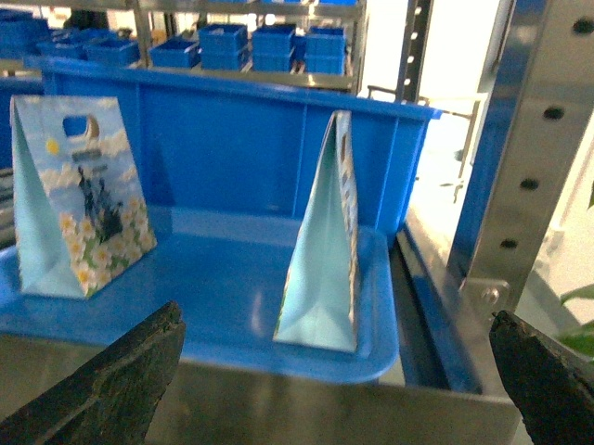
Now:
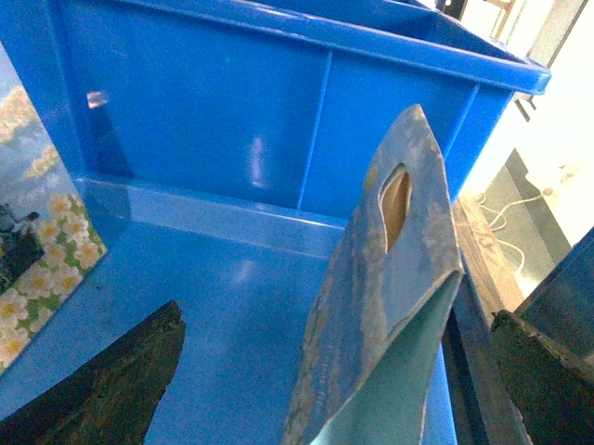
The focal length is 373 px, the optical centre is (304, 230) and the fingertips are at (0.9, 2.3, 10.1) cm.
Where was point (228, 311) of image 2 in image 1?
[243, 273]
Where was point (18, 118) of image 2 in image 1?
[120, 145]
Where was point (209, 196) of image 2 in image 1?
[231, 212]
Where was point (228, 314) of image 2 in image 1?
[243, 274]
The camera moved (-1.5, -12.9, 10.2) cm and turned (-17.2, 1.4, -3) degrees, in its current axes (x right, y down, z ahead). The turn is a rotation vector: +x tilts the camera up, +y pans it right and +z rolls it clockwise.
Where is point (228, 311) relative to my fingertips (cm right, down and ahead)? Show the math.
Match in image 1: (243, 273)
Lens distortion: small
With the camera's turn undone = (243, 273) rotated by (17.2, -1.4, 3) degrees = (234, 156)
Shift in y = 156 - 311 = -155 px
Pixels from centre = 156 - 230 = -74 px
Depth = (focal length · move down - pixels from centre · move ahead) / shift = (373 · (-12.9) - (-74) · 10.2) / (-155) = (-4811.7 - (-754.8)) / (-155) = -4056.9 / (-155) = 26.2 cm
Right of the camera = (x - centre x) · depth / focal length = (228 - 304) · 26.2 / 373 = -5.3 cm
Down from the camera = (y - centre y) · depth / focal length = (311 - 230) · 26.2 / 373 = 5.7 cm
Offset = (right, down, depth) - fingertips = (-5.3, 5.7, 26.2) - (0.9, 2.3, 10.1) = (-6.2, 3.4, 16.1) cm
Between the fingers? no
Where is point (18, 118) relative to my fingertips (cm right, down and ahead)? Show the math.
Match in image 1: (120, 145)
Lens distortion: small
With the camera's turn undone = (120, 145) rotated by (17.2, -1.4, 3) degrees = (92, 0)
Shift in y = 0 - 118 = -118 px
Pixels from centre = 0 - 230 = -230 px
Depth = (focal length · move down - pixels from centre · move ahead) / shift = (373 · (-12.9) - (-230) · 10.2) / (-118) = (-4811.7 - (-2346)) / (-118) = -2465.7 / (-118) = 20.9 cm
Right of the camera ≈ -16.2 cm
Down from the camera ≈ -6.3 cm
Offset = (right, down, depth) - fingertips = (-16.2, -6.3, 20.9) - (0.9, 2.3, 10.1) = (-17.1, -8.6, 10.8) cm
Between the fingers? no
